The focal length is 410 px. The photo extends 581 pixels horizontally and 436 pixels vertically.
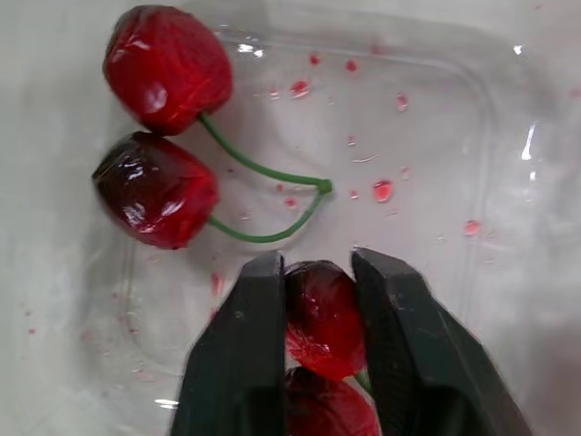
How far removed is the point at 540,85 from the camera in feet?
0.373

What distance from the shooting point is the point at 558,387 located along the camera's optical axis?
0.112 metres

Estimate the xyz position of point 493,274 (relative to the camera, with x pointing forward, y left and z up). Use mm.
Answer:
(115, -57, -16)

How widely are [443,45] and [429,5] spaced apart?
0.011 m

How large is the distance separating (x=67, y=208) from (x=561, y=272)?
14.2 cm

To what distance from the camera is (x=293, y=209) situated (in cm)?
11.7

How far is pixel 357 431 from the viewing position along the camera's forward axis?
98mm

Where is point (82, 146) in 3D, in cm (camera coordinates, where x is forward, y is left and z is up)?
(11.8, 6.1, 2.1)

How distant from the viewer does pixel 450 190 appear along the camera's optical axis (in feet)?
0.381

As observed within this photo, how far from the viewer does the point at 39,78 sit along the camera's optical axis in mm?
117

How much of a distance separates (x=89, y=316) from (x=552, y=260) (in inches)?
5.27

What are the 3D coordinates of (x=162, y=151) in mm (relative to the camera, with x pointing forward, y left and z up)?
(101, 32, 16)

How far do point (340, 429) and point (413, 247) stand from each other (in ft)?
0.170

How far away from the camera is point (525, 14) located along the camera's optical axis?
112 millimetres

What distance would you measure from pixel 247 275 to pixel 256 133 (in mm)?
48

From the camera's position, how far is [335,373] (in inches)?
3.61

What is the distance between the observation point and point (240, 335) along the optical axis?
6.8cm

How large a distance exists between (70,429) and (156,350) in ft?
0.118
